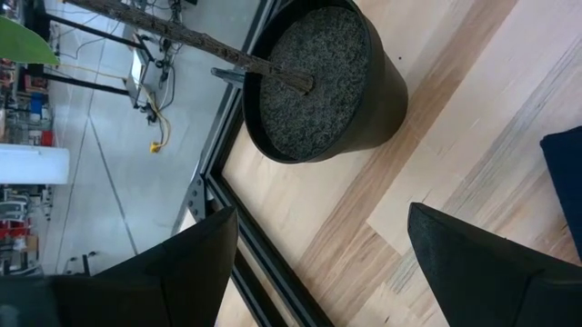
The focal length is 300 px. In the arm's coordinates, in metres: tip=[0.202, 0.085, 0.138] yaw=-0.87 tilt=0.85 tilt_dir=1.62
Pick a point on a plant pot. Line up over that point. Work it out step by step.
Plant pot: at (376, 119)
Where the gripper would land: (447, 210)
Offset right in the picture ~ -0.025 m
Offset up in the picture ~ 0.063 m
Picture right, in the arm's axes = (cos(yaw), sin(yaw)) = (cos(-0.87), sin(-0.87)) = (0.645, -0.764)
Picture up, in the arm's axes = (-sin(yaw), cos(yaw)) = (0.764, 0.645)
Move = offset right * picture right + offset up * picture up = -0.025 * (0.645, -0.764) + 0.063 * (0.764, 0.645) = (0.032, 0.060) m
New position = tip + move = (0.202, 0.085) + (0.032, 0.060) = (0.234, 0.145) m
Distance to move = sqrt(0.032**2 + 0.060**2) = 0.068 m
Lined up before the move (within 0.02 m)? 0.068 >= 0.02, so no
